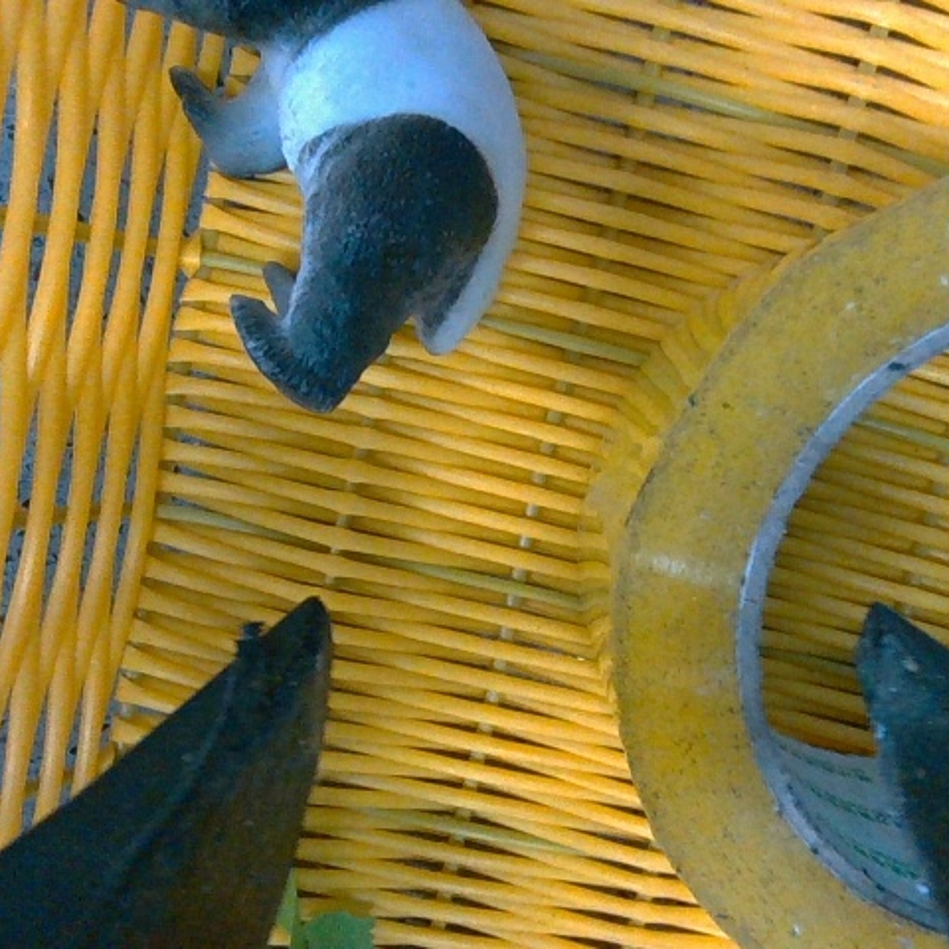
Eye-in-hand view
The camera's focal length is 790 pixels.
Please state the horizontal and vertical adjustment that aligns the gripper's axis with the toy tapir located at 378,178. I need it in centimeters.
2.6 cm to the left; 5.2 cm up

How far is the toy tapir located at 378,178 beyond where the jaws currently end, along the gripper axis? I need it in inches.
0.8 in

